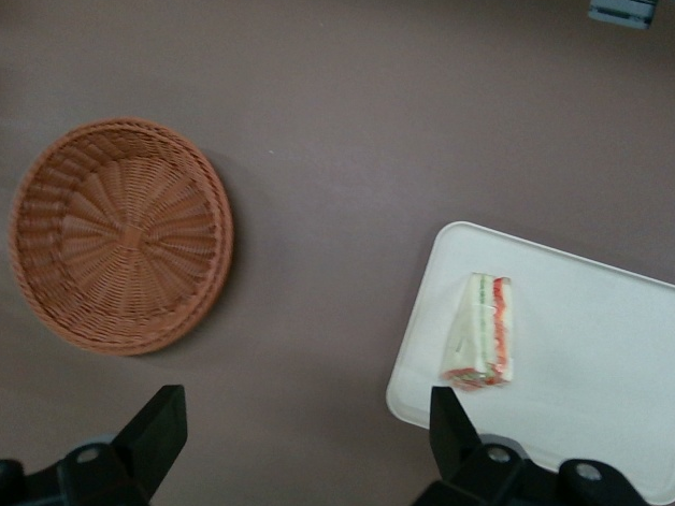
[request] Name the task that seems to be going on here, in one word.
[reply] Sorting
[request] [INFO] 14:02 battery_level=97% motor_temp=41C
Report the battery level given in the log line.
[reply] 97%
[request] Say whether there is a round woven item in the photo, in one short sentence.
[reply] Yes, there is a round woven basket on the left.
[request] Which of the surface at (652, 197) or the surface at (60, 14) is the shorter distance from the camera?
[reply] the surface at (652, 197)
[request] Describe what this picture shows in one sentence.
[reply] A top-down view shows a round brown wicker basket and a white tray holding a wedge-shaped sandwich on a grey-brown surface, with black gripper fingers at the bottom edge.
